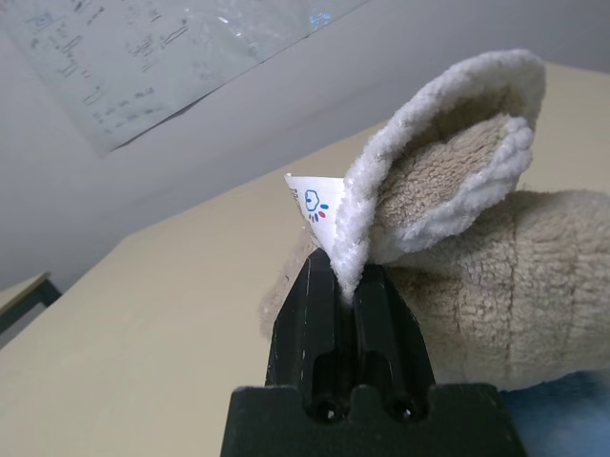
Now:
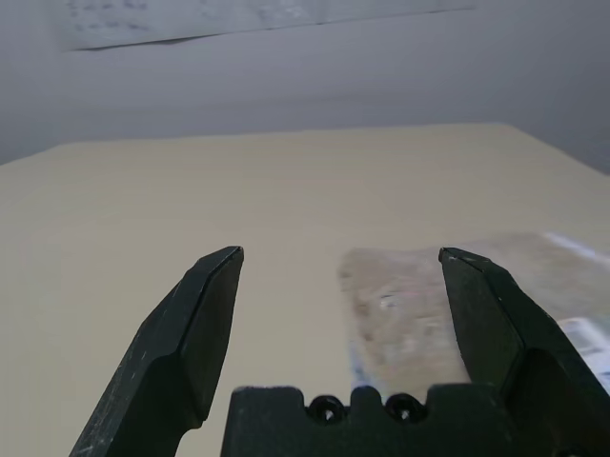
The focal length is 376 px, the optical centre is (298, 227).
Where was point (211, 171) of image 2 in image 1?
[248, 221]
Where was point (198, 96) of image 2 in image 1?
[223, 148]
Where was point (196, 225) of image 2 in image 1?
[239, 287]
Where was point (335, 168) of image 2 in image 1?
hidden
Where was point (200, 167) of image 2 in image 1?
[238, 219]
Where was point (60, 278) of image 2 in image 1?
[132, 380]
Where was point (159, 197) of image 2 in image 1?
[206, 266]
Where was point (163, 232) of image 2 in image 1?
[211, 305]
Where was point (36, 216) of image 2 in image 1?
[112, 317]
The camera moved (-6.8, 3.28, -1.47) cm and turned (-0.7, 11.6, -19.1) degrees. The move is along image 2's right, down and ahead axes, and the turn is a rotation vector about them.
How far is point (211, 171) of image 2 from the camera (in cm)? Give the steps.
Same point in image 1: (248, 221)
Lens distortion: small
With the camera's turn undone = (248, 221) rotated by (0.7, -11.6, 19.1) degrees = (175, 186)
Disparity in x = 175 - 211 = -36 px
Pixels from centre = 175 - 298 = -123 px
Depth = (focal length · move right - pixels from centre · move ahead) / disparity = (376 · (-6.8) - (-123) · (-1.47)) / (-36) = (-2556.8 - 180.81) / (-36) = -2737.61 / (-36) = 76.0 cm
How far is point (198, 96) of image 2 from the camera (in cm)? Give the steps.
Same point in image 1: (223, 148)
Lens distortion: small
With the camera's turn undone = (223, 148) rotated by (0.7, -11.6, 19.1) degrees = (174, 104)
Disparity in x = 174 - 198 = -24 px
Pixels from centre = 174 - 298 = -124 px
Depth = (focal length · move right - pixels from centre · move ahead) / disparity = (376 · (-6.8) - (-124) · (-1.47)) / (-24) = (-2556.8 - 182.28) / (-24) = -2739.08 / (-24) = 114.1 cm
